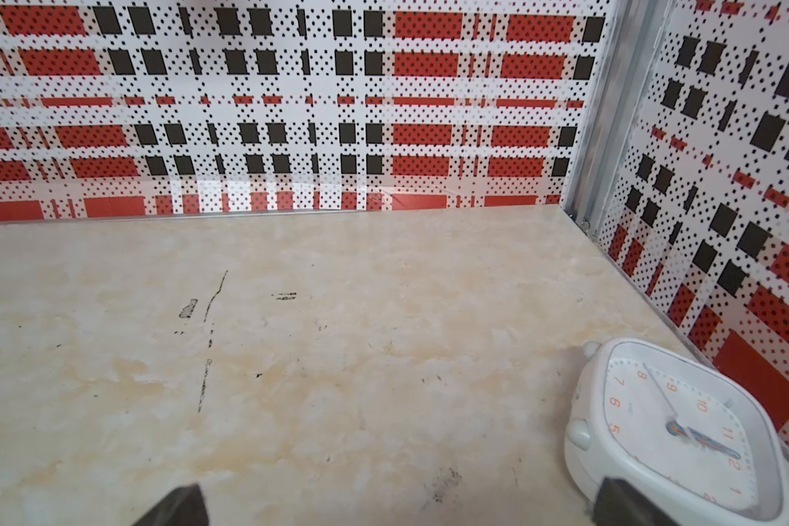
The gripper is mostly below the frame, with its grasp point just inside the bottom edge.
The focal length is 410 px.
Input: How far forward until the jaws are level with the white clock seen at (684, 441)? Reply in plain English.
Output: Roughly 0.081 metres ahead of the tips.
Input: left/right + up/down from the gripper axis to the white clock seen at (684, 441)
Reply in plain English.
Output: Go 0.136 metres to the right and 0.060 metres down.
